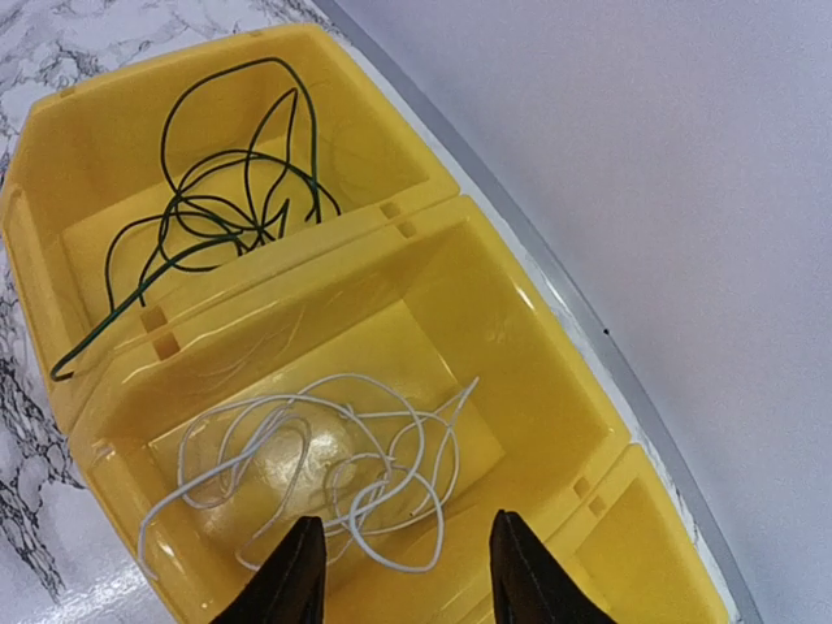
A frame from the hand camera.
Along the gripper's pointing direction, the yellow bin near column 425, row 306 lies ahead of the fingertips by 0.13 m.
